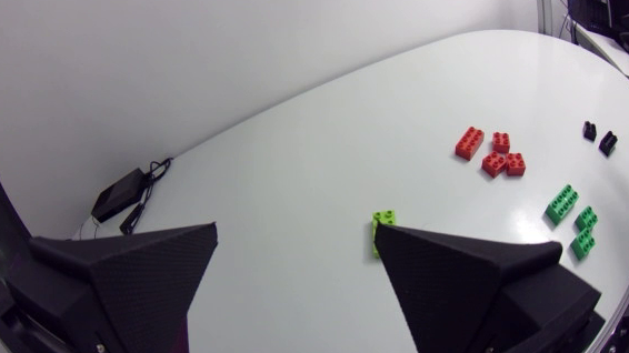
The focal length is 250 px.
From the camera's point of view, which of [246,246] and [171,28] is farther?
[171,28]

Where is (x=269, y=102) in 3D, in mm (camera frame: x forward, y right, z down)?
(739, -136, -225)

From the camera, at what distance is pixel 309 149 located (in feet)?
1.743

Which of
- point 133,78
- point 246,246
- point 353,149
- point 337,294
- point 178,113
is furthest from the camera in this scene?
point 178,113

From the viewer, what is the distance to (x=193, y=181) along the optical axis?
604 mm

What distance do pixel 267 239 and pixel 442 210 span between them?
0.908ft

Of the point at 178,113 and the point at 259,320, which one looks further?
the point at 178,113

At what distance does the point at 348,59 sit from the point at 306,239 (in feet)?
1.906

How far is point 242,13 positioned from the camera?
547mm

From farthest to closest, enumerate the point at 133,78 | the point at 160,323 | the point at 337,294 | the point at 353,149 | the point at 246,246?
the point at 133,78 > the point at 353,149 > the point at 246,246 > the point at 337,294 > the point at 160,323

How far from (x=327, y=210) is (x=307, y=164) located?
0.128 meters

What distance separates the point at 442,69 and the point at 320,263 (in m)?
0.590

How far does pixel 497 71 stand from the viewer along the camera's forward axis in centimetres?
49.9

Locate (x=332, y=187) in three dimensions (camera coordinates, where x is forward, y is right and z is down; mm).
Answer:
(436, 32, 18)

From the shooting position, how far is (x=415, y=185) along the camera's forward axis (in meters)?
0.375

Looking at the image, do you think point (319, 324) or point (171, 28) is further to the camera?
point (171, 28)

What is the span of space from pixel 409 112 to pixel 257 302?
463 mm

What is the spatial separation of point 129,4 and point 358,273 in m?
0.799

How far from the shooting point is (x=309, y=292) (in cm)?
31.4

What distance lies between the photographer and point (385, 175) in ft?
1.352

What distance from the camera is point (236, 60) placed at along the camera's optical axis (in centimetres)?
62.5

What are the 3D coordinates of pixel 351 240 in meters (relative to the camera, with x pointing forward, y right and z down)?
(0.351, 0.054, 0.091)

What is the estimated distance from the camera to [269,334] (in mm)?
284
